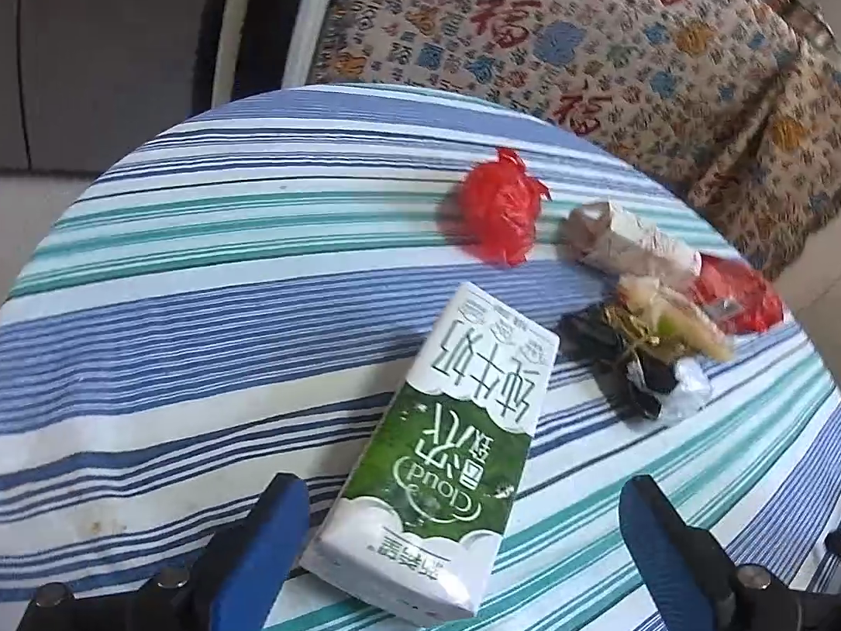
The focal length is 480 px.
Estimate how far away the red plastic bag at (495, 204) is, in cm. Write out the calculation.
Actual size ≈ 5.0 cm
Opposite edges: (455, 190), (537, 219)
Apparent size = sqrt((537 - 455)^2 + (219 - 190)^2) = 87 px
Distance = focal length * actual size / apparent size = 480 * 5.0 / 87 = 27.6 cm
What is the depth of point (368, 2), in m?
0.632
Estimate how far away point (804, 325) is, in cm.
82.4
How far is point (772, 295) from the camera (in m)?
0.307
